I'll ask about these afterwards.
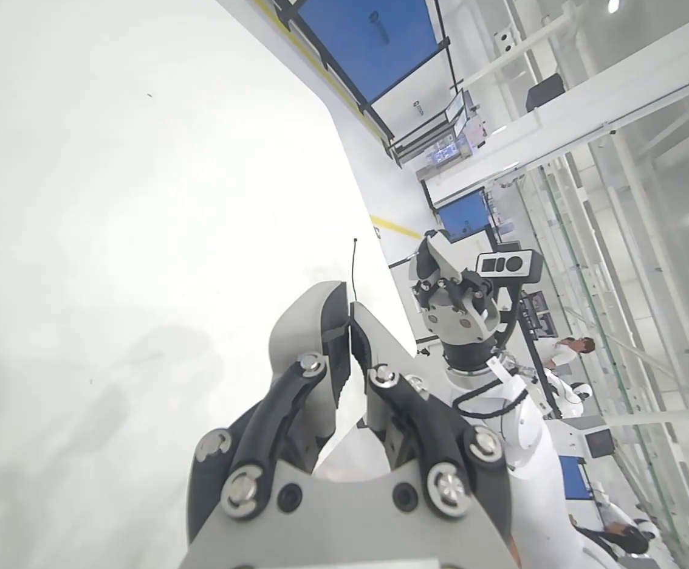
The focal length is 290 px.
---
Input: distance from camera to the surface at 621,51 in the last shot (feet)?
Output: approx. 10.5 feet
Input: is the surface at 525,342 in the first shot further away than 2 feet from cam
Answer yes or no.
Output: yes
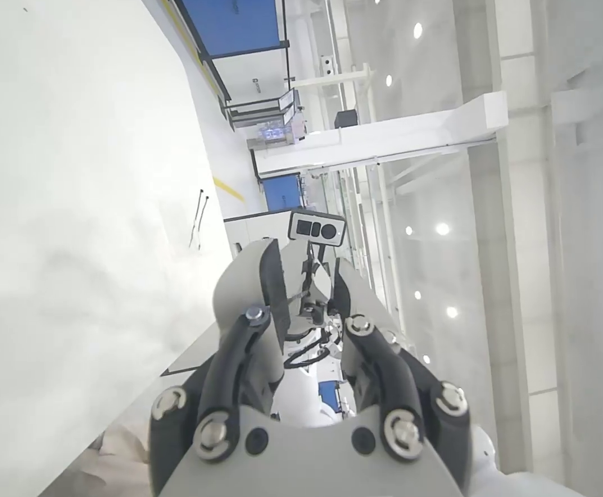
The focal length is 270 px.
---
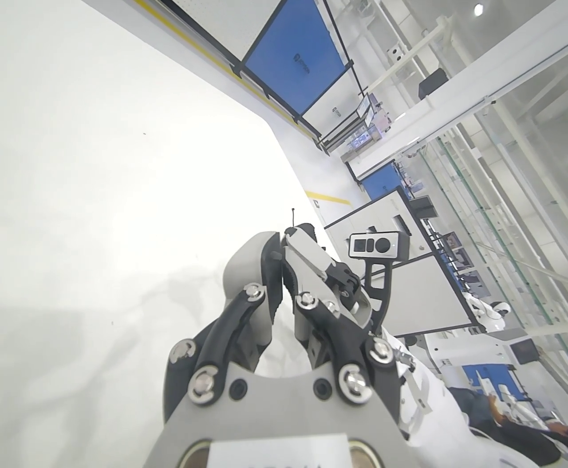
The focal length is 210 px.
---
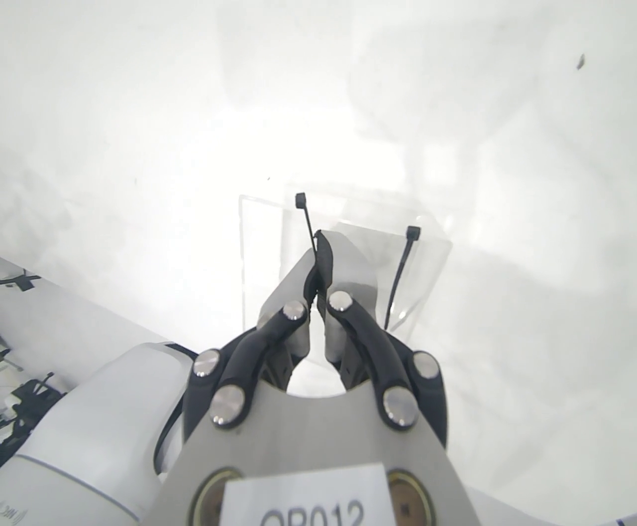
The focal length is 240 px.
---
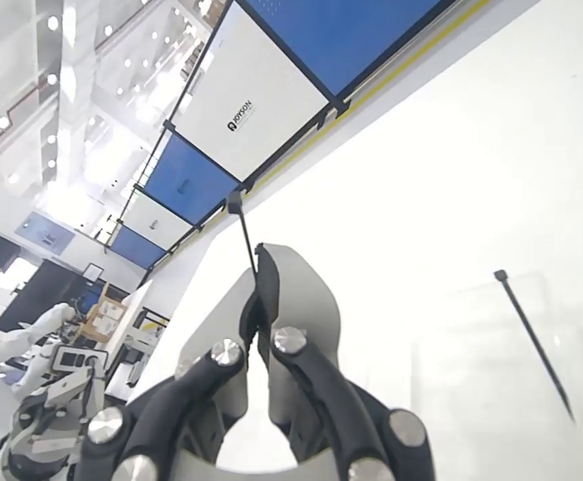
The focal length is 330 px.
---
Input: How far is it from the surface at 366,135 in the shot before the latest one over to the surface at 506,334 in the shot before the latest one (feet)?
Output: approx. 0.5 feet
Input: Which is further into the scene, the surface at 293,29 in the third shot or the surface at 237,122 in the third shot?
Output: the surface at 293,29 in the third shot
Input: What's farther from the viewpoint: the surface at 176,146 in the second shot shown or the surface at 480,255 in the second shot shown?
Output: the surface at 480,255 in the second shot shown
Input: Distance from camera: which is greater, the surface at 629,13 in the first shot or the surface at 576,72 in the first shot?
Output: the surface at 576,72 in the first shot
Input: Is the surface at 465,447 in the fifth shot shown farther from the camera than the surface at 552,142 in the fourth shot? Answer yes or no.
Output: yes
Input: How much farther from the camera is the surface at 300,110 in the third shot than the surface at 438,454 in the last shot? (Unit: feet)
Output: 8.5 feet
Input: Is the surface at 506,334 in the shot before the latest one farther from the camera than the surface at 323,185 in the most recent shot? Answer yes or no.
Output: no
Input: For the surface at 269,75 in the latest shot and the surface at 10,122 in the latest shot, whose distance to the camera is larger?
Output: the surface at 10,122 in the latest shot
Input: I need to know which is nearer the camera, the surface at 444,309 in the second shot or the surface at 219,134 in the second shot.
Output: the surface at 219,134 in the second shot
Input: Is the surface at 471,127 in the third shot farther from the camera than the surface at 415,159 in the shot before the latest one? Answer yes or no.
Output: yes
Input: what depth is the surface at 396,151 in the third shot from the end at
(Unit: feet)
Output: approx. 11.6 feet
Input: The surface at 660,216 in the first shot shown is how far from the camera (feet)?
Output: approx. 11.2 feet
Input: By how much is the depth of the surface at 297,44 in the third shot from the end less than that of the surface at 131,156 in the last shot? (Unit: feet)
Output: 16.6 feet
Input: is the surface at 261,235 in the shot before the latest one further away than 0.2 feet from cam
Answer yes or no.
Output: yes
